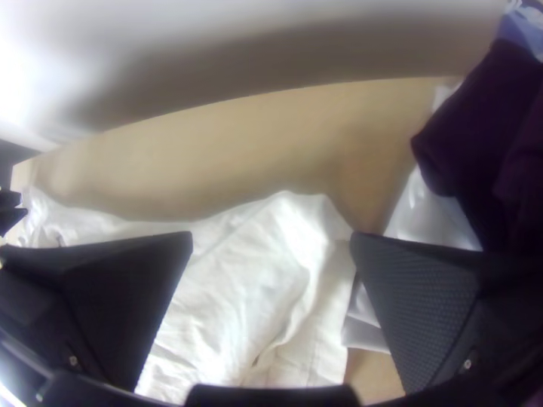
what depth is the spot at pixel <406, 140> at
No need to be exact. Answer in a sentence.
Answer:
The spot at pixel <406, 140> lies at roughly 156 millimetres from the camera.
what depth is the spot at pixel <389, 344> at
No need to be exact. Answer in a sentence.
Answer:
The spot at pixel <389, 344> lies at roughly 78 millimetres from the camera.
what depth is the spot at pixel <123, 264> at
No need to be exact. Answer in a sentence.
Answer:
The spot at pixel <123, 264> lies at roughly 63 millimetres from the camera.
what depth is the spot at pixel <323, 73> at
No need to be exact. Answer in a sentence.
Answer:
The spot at pixel <323, 73> lies at roughly 422 millimetres from the camera.
